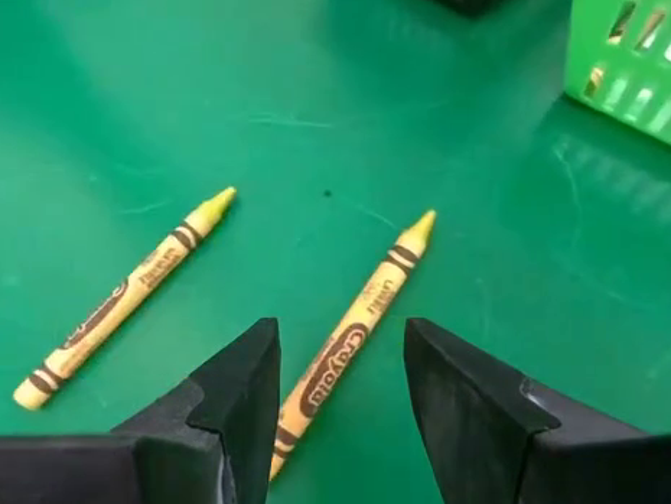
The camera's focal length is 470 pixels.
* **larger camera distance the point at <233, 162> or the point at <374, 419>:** the point at <233, 162>
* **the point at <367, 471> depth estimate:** 128 mm
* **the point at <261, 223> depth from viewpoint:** 167 mm
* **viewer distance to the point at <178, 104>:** 199 mm
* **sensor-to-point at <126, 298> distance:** 150 mm
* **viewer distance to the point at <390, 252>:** 153 mm
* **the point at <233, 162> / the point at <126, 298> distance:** 66 mm
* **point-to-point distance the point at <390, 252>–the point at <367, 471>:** 66 mm
